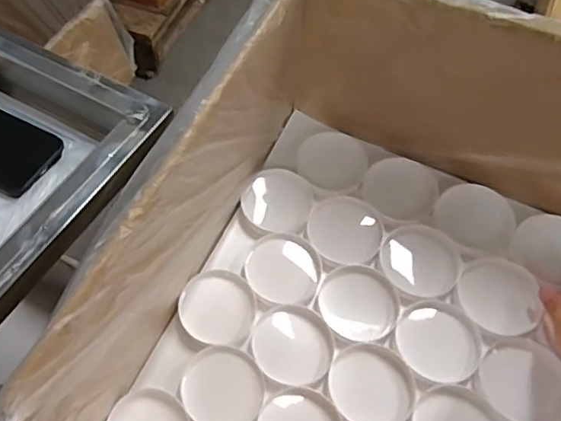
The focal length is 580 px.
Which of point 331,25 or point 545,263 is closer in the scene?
point 331,25

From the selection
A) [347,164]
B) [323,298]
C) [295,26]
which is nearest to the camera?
[295,26]

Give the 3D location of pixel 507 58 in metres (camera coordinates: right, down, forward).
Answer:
(0.191, -0.132, 0.528)

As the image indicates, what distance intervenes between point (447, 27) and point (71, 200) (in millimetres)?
356

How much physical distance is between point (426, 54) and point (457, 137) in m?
0.121

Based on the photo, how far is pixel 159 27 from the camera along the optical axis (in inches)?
61.04

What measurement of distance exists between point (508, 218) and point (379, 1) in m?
0.270

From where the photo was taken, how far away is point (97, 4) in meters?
1.244

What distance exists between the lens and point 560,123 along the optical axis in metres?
0.562

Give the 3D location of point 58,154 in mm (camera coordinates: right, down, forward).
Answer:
(-210, -52, 517)

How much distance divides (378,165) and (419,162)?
0.198 feet

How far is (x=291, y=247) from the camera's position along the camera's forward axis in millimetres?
615

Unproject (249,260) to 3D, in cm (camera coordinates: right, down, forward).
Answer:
(-3.5, 5.2, 60.9)

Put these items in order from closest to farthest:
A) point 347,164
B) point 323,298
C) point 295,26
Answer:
1. point 295,26
2. point 323,298
3. point 347,164

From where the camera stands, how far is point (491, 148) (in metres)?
0.638

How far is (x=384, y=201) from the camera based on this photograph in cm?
66.0

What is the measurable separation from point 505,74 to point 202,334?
1.222 ft

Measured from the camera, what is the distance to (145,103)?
0.530m

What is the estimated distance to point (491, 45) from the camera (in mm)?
522

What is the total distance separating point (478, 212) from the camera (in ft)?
2.130

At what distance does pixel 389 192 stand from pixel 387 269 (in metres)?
0.091

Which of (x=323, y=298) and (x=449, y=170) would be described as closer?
(x=323, y=298)

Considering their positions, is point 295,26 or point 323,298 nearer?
point 295,26
